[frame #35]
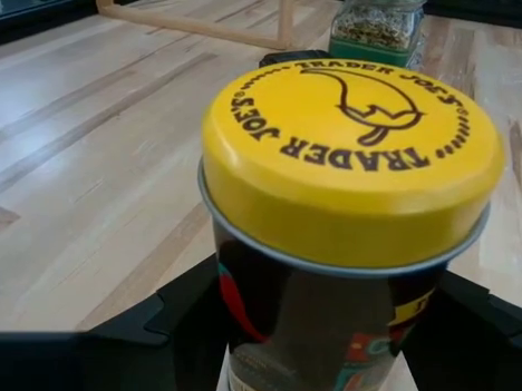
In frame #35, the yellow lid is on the right.
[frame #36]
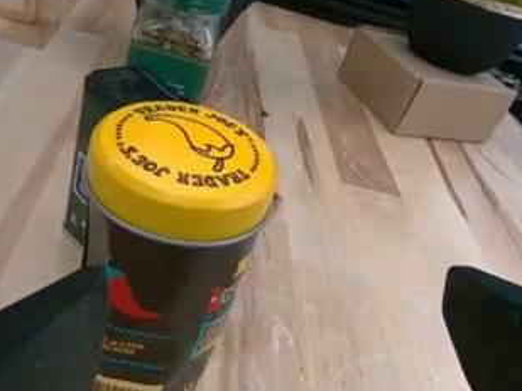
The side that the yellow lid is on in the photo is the left.
